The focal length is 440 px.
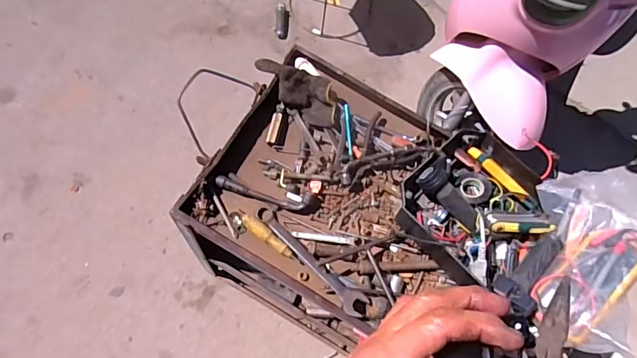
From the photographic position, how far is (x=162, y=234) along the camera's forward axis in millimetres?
1360

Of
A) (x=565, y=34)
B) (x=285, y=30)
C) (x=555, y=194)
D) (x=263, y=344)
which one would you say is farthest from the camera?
(x=285, y=30)

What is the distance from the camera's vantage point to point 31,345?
121.5 centimetres

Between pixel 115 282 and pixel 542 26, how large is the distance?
52.61 inches

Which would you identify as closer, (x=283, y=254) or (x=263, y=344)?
(x=283, y=254)

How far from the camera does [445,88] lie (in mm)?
1406

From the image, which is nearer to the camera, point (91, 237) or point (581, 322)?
point (581, 322)

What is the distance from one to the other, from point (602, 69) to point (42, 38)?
203.0 centimetres

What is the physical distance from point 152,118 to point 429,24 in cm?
108.1

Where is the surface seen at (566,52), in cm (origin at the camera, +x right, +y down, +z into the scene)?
(63.5, -32.5, 113.9)

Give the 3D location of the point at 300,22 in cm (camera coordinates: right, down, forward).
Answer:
(-7.0, -59.9, 168.6)

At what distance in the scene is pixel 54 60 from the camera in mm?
1520

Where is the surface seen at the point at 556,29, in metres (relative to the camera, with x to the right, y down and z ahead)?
(0.559, -0.351, 1.044)

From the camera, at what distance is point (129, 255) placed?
4.360ft

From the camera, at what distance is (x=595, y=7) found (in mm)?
974

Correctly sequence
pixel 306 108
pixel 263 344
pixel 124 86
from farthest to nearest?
pixel 124 86, pixel 263 344, pixel 306 108

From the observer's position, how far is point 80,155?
144.0 centimetres

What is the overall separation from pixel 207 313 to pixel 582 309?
1.01 metres

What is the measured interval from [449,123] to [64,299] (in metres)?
1.26

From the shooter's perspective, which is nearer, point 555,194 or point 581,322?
point 581,322

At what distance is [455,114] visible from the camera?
1.35m

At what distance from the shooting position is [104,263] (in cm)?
131.5

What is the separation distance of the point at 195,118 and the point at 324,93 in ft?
2.56
